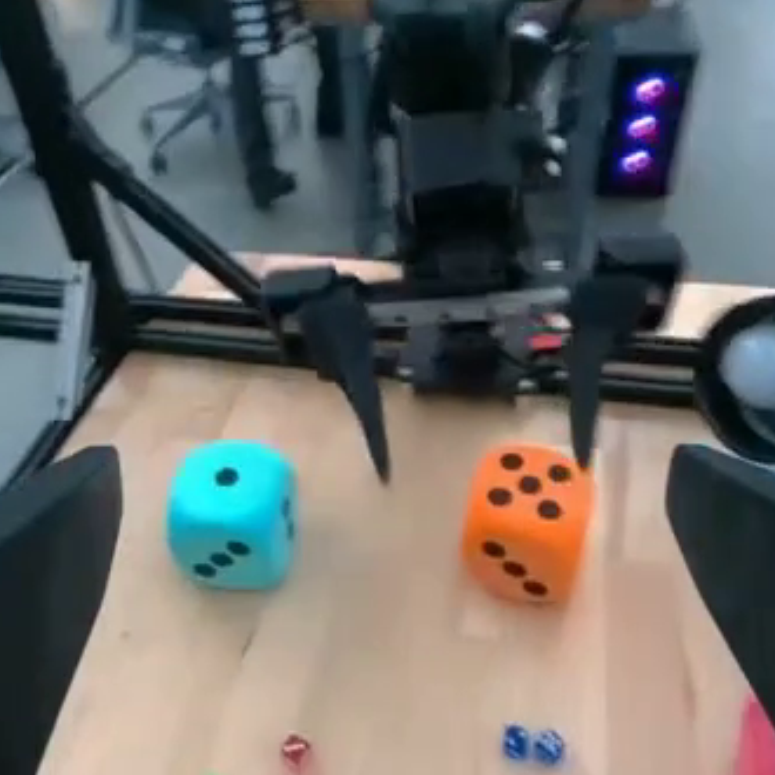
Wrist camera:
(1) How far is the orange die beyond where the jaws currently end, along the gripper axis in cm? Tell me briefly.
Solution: 32.7 cm along the approach axis.
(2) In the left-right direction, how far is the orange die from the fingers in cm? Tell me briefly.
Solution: Something like 11.5 cm to the right.
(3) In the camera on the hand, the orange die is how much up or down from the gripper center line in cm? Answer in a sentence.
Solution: Offset is 21.6 cm down.
